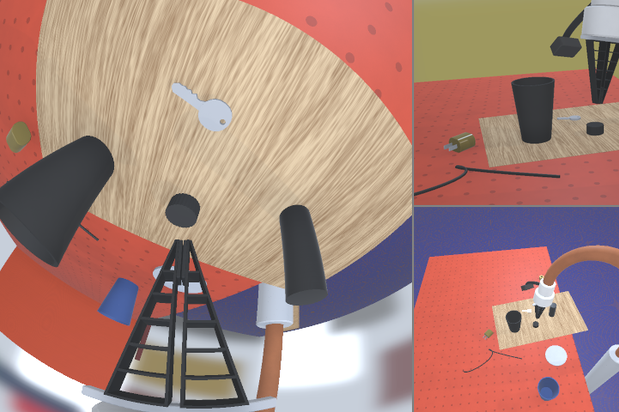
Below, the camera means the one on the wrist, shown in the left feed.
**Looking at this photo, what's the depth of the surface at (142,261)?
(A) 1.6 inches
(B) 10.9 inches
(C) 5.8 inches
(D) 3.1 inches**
B

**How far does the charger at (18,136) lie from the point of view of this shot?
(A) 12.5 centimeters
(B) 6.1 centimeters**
A

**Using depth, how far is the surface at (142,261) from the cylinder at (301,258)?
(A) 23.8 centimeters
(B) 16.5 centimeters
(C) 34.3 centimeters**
A

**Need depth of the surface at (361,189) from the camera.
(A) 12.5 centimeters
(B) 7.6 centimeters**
A

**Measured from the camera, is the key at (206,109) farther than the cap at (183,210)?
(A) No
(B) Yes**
A

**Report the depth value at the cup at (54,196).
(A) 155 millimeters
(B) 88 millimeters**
B

